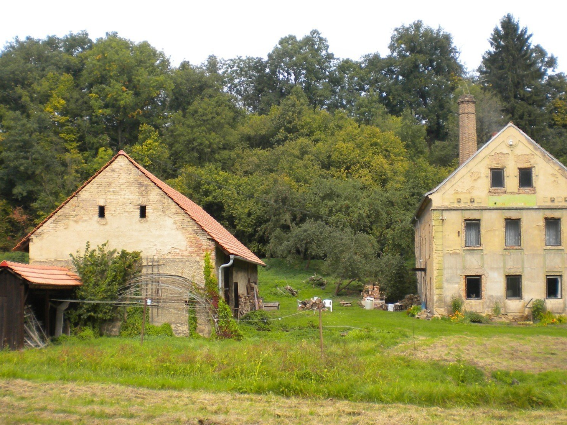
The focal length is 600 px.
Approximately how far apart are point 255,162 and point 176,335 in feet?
111

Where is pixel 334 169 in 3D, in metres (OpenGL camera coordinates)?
(4.56, 3.78, -53.31)

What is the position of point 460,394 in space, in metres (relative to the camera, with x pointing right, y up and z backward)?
(3.56, -3.67, -11.84)

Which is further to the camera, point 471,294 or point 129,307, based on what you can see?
point 471,294

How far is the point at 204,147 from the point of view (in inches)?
2169

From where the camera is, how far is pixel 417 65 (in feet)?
227

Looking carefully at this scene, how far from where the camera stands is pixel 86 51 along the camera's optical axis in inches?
2375

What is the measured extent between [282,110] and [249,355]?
48442 mm

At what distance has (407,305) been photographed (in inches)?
1362

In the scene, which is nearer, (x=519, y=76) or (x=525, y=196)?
(x=525, y=196)

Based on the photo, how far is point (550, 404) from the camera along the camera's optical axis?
37.7 feet

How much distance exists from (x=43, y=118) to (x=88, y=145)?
204 inches

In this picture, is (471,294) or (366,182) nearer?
(471,294)

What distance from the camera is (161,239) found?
73.9ft

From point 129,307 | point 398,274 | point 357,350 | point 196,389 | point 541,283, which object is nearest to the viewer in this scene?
point 196,389

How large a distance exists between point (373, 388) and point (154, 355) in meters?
6.40

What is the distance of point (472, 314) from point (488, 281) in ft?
6.95

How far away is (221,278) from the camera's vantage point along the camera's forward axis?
22.6m

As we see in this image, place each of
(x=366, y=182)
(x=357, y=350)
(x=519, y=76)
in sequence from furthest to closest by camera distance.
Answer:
1. (x=519, y=76)
2. (x=366, y=182)
3. (x=357, y=350)

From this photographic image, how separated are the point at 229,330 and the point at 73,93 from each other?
4043cm

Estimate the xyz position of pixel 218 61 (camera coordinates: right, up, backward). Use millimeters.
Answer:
(-7959, 18606, -74988)

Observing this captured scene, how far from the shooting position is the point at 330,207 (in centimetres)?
4579

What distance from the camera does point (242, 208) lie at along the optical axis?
50.5m
